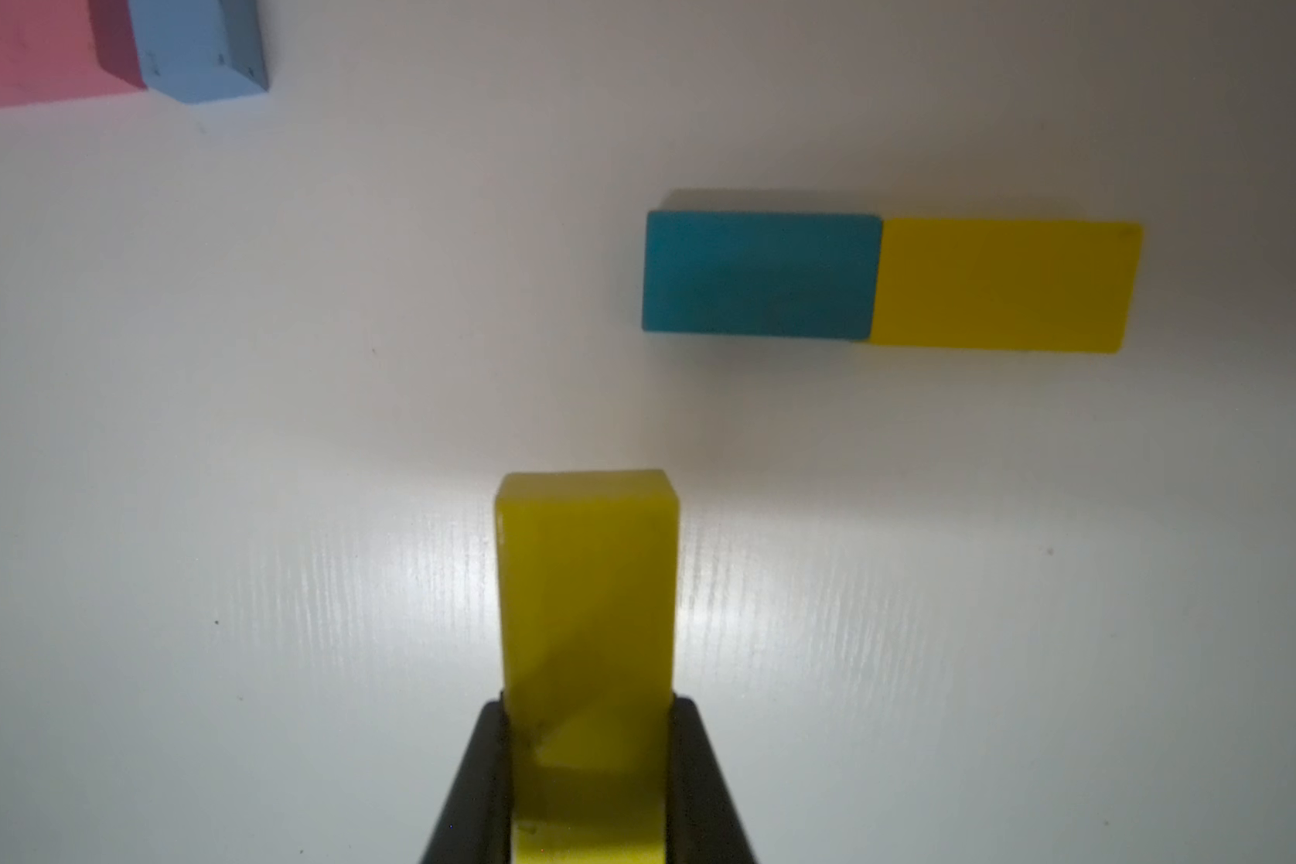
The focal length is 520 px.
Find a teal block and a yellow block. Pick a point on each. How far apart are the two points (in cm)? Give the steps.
Teal block: at (761, 274), depth ≈ 13.9 cm
Yellow block: at (1003, 285), depth ≈ 13.4 cm
Gap in the image plane ≈ 6.1 cm
Depth gap = 13.9 - 13.4 = 0.5 cm
Distance = sqrt(gap in the image plane^2 + depth gap^2) = sqrt(6.1^2 + 0.5^2) = 6.1 cm
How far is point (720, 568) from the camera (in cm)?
16.6
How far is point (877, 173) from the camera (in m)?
0.145
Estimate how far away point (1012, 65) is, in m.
0.138
